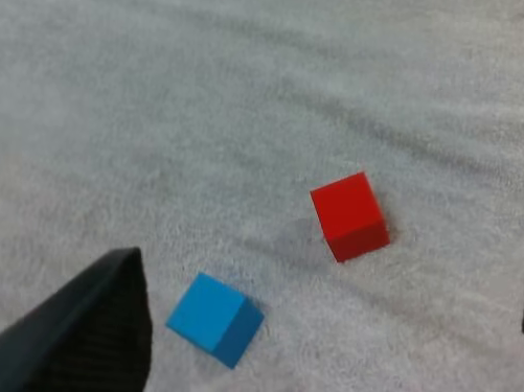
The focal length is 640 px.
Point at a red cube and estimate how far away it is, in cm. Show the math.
Pixel: (350, 216)
Edges: (336, 180), (365, 253)
Span in the image = √((365 − 336)² + (253 − 180)²) = 79 px
Real span ≈ 5.2 cm
Distance from the camera = focal length × real span ÷ span in the image = 640 × 5.2 ÷ 79 = 42.1 cm
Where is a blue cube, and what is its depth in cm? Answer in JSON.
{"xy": [214, 319], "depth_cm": 38.3}
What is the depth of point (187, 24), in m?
0.590
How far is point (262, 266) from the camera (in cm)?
43.9
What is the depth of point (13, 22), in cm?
65.9
